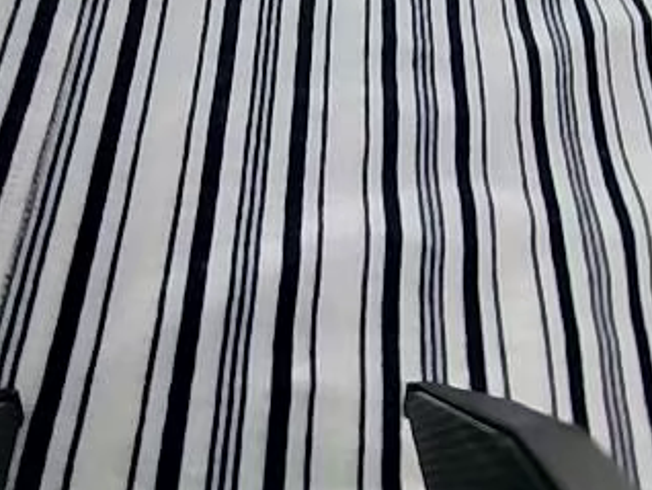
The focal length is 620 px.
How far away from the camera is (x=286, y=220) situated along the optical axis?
149 millimetres

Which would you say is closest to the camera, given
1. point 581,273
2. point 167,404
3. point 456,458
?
point 456,458

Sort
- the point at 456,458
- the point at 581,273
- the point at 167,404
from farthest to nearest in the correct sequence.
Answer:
the point at 581,273
the point at 167,404
the point at 456,458

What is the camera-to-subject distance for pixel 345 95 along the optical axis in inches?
6.87

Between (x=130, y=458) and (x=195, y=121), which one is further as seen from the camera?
(x=195, y=121)

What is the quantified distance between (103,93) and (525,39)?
129 mm

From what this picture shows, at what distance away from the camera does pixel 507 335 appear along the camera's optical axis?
0.520ft

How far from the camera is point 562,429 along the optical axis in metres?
0.074

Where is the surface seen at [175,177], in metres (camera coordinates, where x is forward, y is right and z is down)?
(0.144, -0.035, -0.016)

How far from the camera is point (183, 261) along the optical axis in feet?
0.442

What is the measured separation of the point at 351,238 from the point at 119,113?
0.204 feet

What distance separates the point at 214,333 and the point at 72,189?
0.044 metres

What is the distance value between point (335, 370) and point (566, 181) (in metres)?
0.092

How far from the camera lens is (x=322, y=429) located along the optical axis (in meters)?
0.129

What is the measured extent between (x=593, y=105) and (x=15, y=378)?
6.98 inches

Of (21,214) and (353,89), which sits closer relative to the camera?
(21,214)

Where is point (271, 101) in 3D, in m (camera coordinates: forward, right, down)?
(0.165, -0.014, -0.036)

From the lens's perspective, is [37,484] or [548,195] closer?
[37,484]

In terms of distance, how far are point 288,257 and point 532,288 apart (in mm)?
65

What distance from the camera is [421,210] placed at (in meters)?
0.164

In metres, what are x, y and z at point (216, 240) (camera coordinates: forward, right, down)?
(0.140, -0.025, -0.001)

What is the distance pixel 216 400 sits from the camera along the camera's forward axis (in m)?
0.124

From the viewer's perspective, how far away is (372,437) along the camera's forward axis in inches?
5.17
